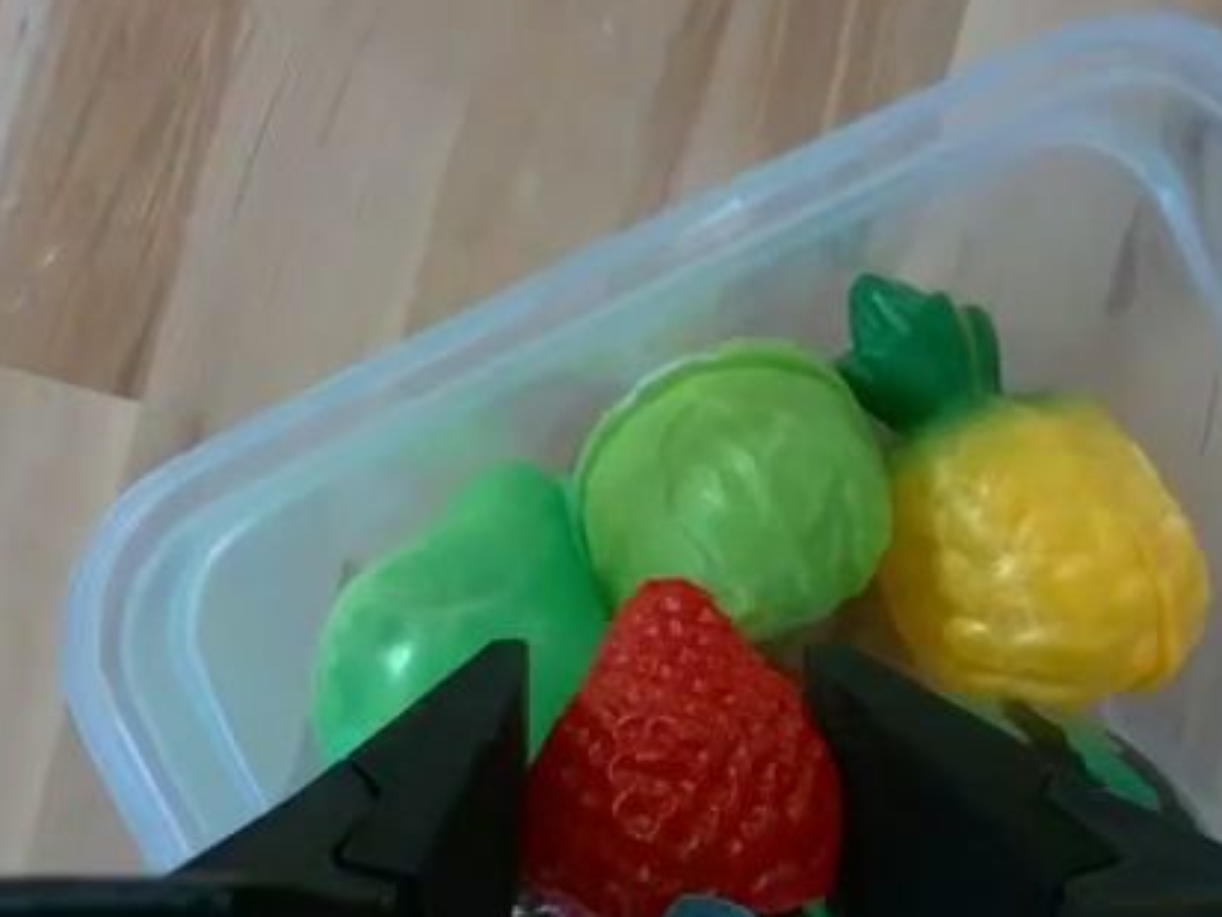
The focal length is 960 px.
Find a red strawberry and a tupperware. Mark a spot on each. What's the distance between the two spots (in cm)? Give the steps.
Red strawberry: at (684, 776), depth ≈ 8.8 cm
Tupperware: at (1099, 190), depth ≈ 19.2 cm
Offset in the image plane ≈ 13.0 cm
Depth offset = 19.2 - 8.8 = 10.4 cm
Total distance = √(offset in the image plane² + depth offset²) = √(13.0² + 10.4²) = 16.6 cm
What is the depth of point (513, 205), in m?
0.186
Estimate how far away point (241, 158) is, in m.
0.184
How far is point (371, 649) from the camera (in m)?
0.141
